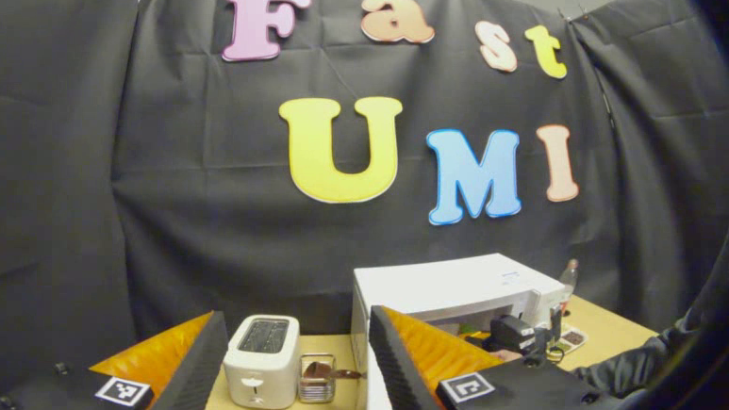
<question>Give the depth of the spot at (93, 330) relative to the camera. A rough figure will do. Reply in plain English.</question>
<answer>The estimated depth of the spot at (93, 330) from the camera is 0.47 m.</answer>
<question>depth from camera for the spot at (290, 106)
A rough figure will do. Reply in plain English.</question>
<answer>The photo places the spot at (290, 106) at a depth of 0.78 m.</answer>
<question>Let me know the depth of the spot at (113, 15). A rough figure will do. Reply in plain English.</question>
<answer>Seen from the camera, the spot at (113, 15) lies at a depth of 0.49 m.</answer>
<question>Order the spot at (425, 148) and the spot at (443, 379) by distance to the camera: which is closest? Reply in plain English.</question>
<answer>In this photo, of the spot at (425, 148) and the spot at (443, 379), the one closer to the camera is the spot at (443, 379).</answer>
